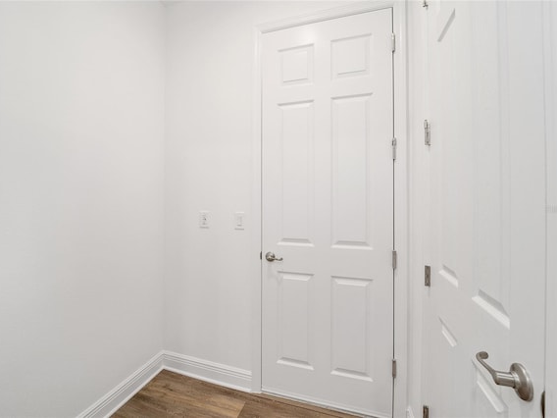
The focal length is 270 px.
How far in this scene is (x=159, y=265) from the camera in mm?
2004

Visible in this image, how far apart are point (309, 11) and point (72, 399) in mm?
2619

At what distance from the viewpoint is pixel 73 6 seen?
1.36m

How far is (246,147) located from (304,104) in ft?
1.56

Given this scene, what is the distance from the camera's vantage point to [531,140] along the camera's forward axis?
561 mm

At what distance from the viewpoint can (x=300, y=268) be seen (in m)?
1.73

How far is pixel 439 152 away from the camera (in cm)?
110

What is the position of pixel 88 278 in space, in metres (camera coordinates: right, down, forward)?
(-1.08, 0.39, 1.47)

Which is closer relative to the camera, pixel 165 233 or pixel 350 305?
pixel 350 305

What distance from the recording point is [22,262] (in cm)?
115

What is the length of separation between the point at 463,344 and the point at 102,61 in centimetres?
221

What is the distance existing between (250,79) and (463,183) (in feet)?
4.84

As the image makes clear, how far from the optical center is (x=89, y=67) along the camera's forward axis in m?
1.47

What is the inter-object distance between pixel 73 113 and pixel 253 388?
1979mm

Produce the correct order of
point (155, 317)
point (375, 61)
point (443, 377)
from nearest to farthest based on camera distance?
point (443, 377)
point (375, 61)
point (155, 317)

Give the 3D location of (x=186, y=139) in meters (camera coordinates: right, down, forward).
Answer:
(-0.70, -0.52, 1.99)

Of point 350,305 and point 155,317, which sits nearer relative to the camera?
point 350,305

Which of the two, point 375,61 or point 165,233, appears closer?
point 375,61

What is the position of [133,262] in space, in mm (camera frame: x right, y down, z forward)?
(-985, 363, 1774)

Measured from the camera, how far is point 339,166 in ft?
5.47

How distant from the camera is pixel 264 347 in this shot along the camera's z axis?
1788mm

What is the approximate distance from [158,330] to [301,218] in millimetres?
1395

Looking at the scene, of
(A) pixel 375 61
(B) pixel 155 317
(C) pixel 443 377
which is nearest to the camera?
(C) pixel 443 377
